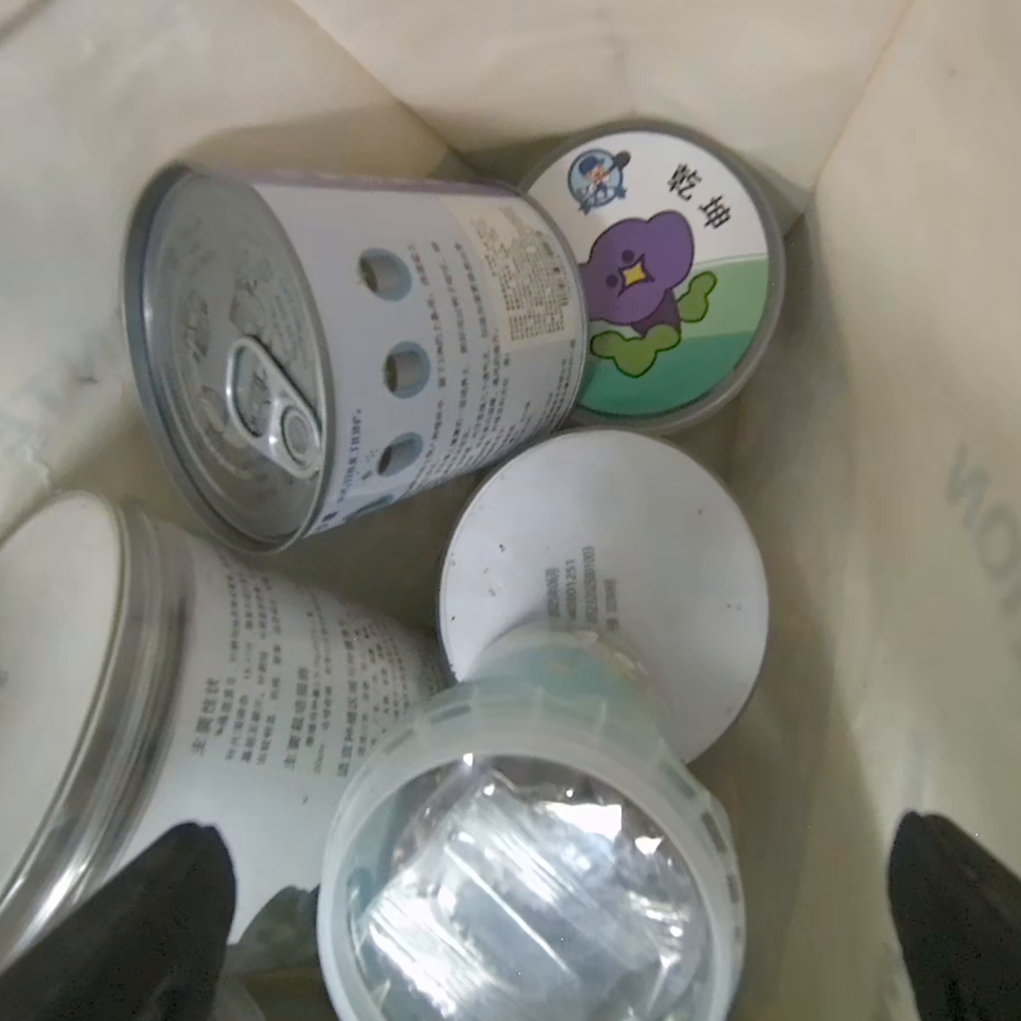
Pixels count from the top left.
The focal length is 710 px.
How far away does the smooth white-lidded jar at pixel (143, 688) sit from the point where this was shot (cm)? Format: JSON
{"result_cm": 12.6}

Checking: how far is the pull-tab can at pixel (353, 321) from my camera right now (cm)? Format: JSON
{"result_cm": 13.1}

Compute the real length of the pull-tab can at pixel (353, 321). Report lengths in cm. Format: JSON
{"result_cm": 10.7}

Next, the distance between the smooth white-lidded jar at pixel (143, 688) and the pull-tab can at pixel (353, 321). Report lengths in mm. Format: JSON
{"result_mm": 72}

